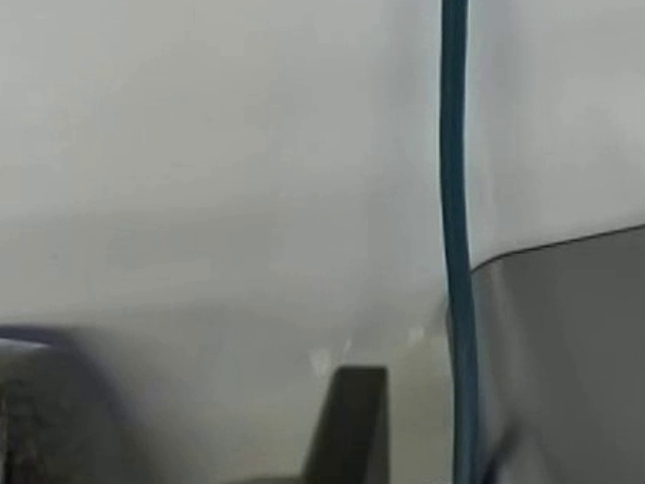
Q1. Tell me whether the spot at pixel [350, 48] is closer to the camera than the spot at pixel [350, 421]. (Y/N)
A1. N

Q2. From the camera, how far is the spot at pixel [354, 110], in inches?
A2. 16.9

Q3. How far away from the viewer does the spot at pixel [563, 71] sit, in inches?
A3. 16.5

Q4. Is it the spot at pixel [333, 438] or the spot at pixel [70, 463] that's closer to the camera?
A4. spot at pixel [333, 438]

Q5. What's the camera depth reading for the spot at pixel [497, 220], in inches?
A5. 18.2

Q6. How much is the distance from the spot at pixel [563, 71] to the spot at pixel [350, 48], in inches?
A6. 3.1

